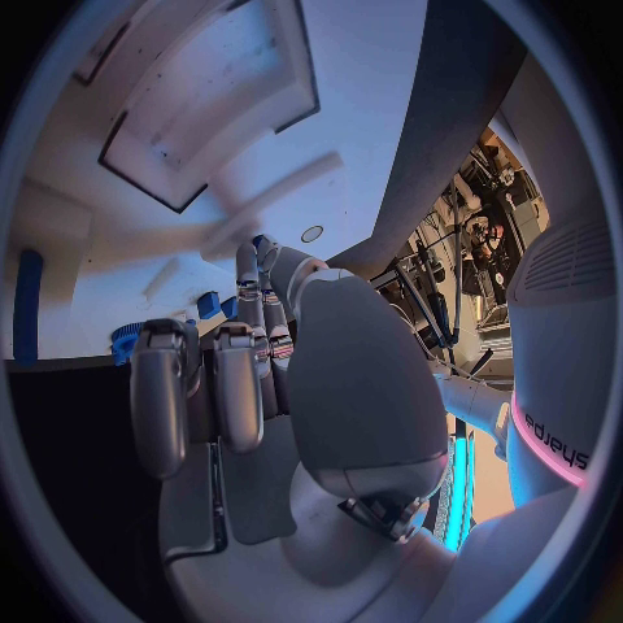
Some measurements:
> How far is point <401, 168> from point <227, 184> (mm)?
Estimated: 150mm.
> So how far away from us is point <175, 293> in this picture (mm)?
Somewhere near 134mm.
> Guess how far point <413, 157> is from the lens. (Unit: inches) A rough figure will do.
Looks like 5in.
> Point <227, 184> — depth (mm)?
Its depth is about 79mm.
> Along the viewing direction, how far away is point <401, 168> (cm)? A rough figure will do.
Point <401, 168> sits about 13cm away.
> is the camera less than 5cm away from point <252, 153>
No
